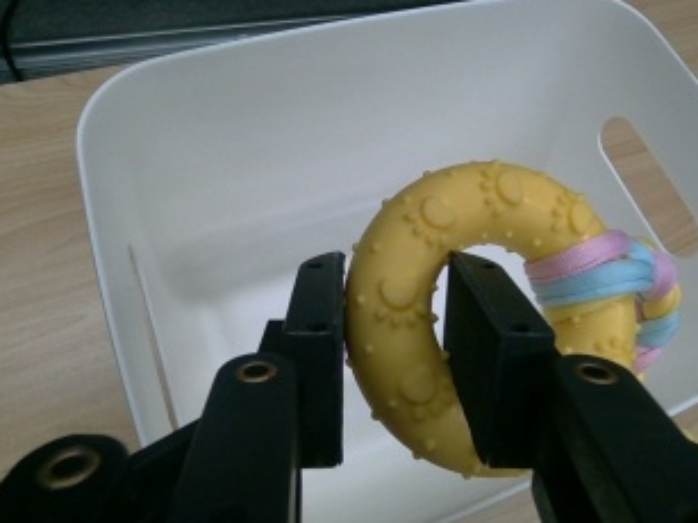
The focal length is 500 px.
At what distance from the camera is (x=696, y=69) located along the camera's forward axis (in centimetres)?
45.3

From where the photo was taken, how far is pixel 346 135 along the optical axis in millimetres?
270

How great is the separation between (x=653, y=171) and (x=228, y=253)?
0.340m

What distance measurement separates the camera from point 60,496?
0.174ft

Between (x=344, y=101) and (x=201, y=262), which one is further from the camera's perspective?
(x=201, y=262)

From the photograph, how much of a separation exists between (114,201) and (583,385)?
6.81 inches

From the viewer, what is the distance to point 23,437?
0.256m

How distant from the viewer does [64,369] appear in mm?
272

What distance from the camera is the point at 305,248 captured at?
1.031 feet

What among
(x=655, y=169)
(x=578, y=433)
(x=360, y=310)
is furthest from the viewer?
(x=655, y=169)

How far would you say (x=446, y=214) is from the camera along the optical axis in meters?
0.097

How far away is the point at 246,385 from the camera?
6.8 centimetres

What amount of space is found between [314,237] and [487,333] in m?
0.243

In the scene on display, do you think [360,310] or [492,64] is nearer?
[360,310]

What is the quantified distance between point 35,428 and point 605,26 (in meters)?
0.359

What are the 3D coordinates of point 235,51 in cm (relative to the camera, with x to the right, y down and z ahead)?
(-4.4, -8.1, 19.0)

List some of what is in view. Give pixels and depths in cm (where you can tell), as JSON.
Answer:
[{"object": "white tub", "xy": [208, 119], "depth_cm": 21.6}, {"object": "slot handle", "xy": [651, 187], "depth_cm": 39.0}, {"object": "yellow knobbly ring toy", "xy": [412, 335]}]

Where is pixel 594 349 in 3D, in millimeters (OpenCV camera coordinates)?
(49, 17, 98)
